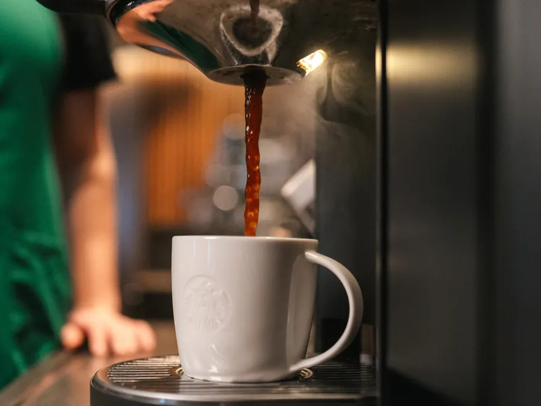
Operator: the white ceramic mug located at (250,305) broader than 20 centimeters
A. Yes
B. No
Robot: B
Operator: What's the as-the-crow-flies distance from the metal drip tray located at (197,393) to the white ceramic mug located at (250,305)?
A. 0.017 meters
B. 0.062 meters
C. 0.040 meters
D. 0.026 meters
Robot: B
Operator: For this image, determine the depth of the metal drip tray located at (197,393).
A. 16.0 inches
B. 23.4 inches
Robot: B
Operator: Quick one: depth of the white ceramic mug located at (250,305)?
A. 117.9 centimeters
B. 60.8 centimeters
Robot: B
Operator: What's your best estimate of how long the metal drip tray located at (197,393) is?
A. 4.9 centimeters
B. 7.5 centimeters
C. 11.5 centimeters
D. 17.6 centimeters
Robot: D
